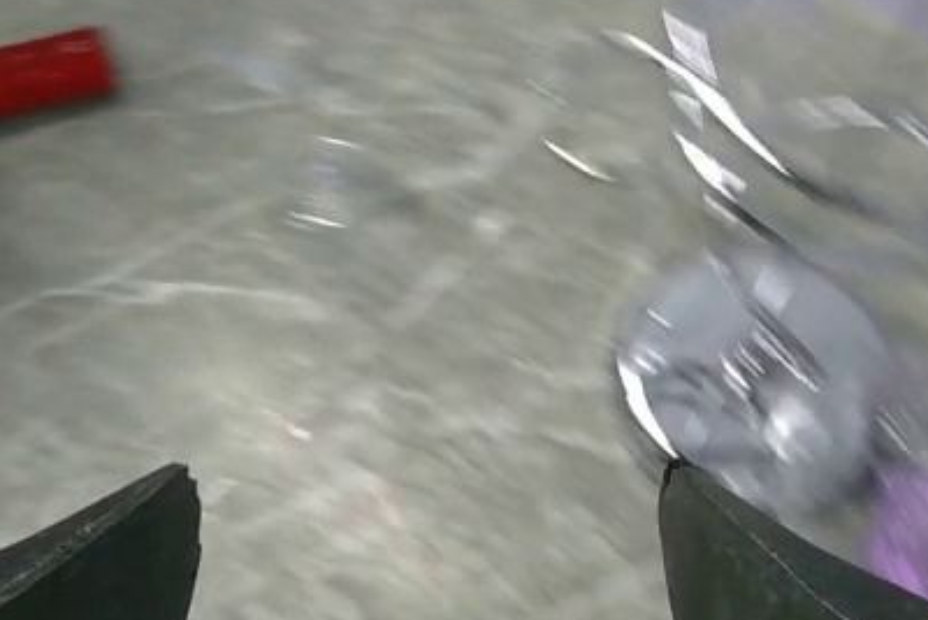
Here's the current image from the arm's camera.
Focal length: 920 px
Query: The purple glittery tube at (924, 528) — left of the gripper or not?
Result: No.
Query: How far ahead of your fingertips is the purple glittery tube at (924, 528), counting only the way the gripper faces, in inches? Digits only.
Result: 4.9
